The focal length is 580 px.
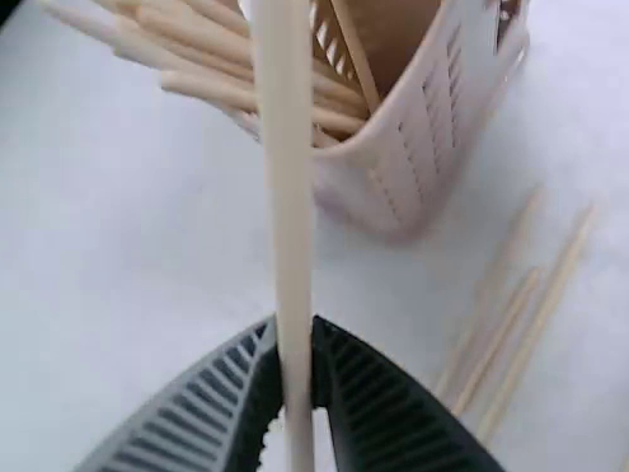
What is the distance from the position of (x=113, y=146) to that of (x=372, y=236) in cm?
16.0

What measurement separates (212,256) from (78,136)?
111 mm

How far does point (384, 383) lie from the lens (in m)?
0.113

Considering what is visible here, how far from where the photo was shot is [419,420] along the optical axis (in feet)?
0.334

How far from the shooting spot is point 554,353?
276mm

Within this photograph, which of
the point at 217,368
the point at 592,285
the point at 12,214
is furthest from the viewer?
the point at 12,214

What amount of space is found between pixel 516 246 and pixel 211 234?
0.159 meters

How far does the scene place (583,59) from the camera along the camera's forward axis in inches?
11.09

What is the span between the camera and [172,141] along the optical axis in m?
0.327

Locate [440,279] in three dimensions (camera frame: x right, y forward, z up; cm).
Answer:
(6.3, 29.0, -2.2)

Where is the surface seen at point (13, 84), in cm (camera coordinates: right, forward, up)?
(-18.4, 35.1, 9.2)

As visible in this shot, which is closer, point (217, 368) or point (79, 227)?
point (217, 368)

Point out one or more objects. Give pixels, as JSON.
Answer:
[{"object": "wooden chopstick", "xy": [284, 140]}, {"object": "beige slotted basket", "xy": [426, 115]}]

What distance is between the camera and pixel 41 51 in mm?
348

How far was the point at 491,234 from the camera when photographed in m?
0.286

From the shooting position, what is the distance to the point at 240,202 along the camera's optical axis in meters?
0.315

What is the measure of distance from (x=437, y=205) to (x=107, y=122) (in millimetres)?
195
